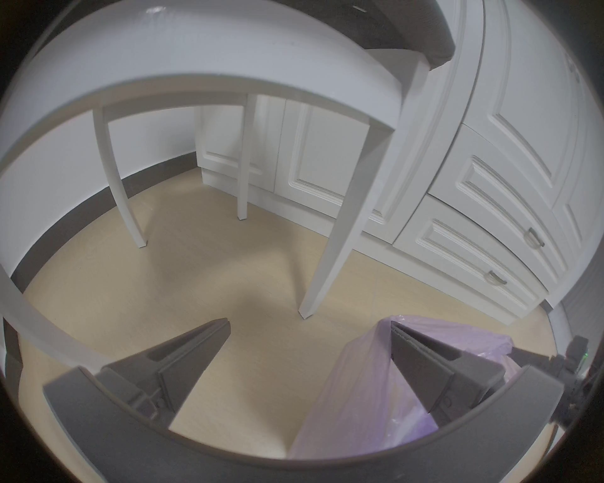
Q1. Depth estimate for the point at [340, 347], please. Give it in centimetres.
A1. 29.4 cm

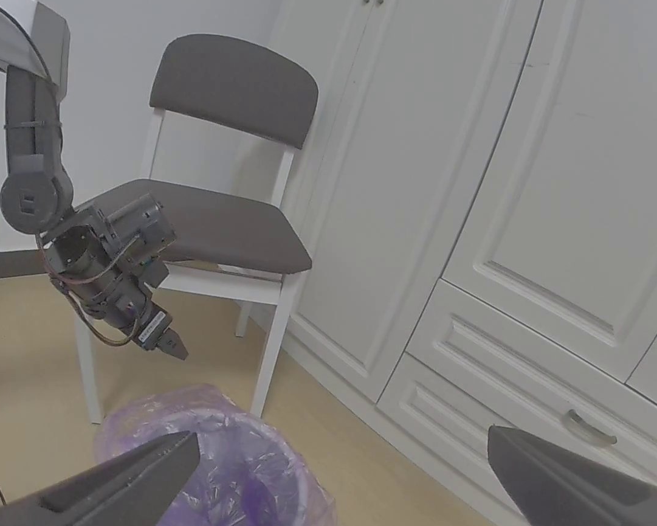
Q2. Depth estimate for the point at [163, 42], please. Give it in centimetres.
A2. 85.5 cm

